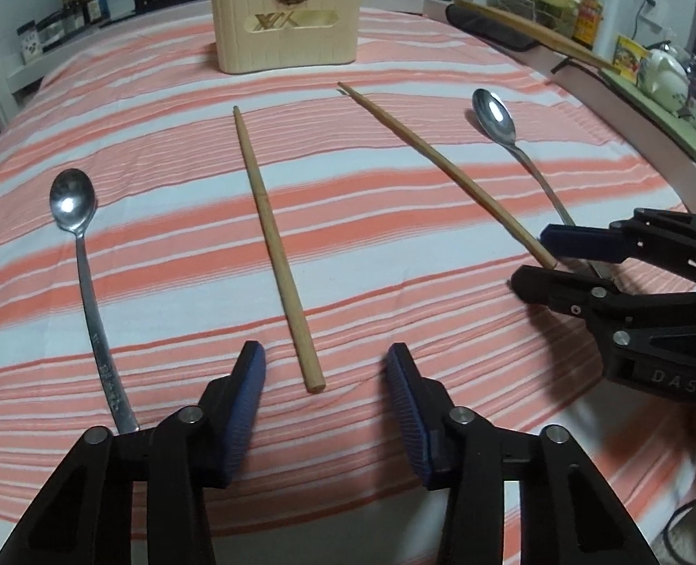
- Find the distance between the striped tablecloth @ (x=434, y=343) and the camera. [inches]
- roughly 5.2 in
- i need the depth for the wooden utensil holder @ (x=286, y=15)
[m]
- roughly 0.252 m
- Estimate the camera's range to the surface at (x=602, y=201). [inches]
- roughly 8.3 in
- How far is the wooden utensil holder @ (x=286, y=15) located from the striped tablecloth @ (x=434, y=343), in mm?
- roughly 333 mm
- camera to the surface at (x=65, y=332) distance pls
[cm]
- roughly 11.6 cm
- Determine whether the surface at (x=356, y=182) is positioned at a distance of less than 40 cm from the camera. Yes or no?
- yes
